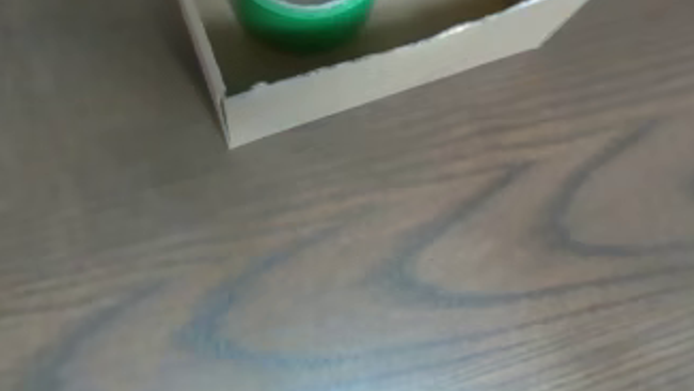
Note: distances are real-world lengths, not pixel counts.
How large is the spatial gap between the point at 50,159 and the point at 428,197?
0.698 ft

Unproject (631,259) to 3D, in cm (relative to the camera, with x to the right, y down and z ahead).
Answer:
(16.2, 3.7, 40.7)

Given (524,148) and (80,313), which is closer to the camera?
(80,313)

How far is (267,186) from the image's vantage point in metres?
0.39

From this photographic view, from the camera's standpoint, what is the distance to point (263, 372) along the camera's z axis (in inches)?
14.61

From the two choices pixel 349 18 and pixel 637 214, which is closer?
pixel 349 18

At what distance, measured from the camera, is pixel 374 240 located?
0.39m

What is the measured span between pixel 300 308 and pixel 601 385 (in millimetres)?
174

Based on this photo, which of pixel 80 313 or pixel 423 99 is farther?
pixel 423 99

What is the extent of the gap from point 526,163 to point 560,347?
0.347 feet

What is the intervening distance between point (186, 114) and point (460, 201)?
0.16 meters

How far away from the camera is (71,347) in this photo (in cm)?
36.1

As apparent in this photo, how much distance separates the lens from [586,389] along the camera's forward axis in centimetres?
39.1

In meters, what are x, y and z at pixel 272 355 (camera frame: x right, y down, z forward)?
(-0.041, 0.088, 0.373)

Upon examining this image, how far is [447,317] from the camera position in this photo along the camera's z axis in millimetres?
388

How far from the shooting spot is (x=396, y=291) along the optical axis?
38.7 cm

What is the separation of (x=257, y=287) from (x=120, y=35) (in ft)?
0.54

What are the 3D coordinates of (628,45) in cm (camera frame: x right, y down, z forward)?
(16.7, -8.8, 42.8)

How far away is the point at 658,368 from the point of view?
0.40 metres

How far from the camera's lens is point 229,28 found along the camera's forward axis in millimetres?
401

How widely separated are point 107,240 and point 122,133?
0.06 meters
